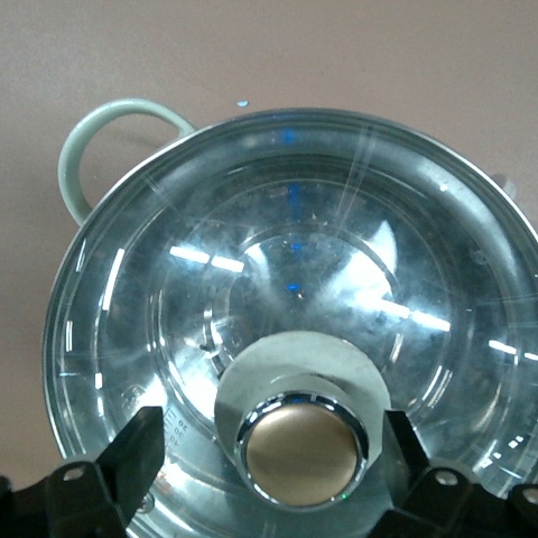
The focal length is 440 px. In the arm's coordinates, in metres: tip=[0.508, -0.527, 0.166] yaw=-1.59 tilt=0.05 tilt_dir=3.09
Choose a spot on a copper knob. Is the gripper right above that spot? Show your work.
Copper knob: pixel (303, 450)
Spot straight below the gripper: (273, 438)
Gap right in the picture: about 0.011 m
Gap up in the picture: about 0.009 m (as if seen from straight overhead; perspective puts the point's pixel below the landing spot)
Picture right, in the arm's axes = (cos(yaw), sin(yaw)) = (cos(-1.59), sin(-1.59)) = (-0.019, -1.000)
Picture up, in the arm's axes = (-sin(yaw), cos(yaw)) = (1.000, -0.019)
Move = gap right * picture right + gap up * picture up = 0.011 * (-0.019, -1.000) + 0.009 * (1.000, -0.019) = (0.009, -0.011) m
Goal = tip + move = (0.508, -0.527) + (0.009, -0.011) = (0.517, -0.538) m
Distance to move = sqrt(0.009^2 + (-0.011)^2) = 0.014 m
Lined up (within 0.02 m)? 0.014 < 0.02, so yes
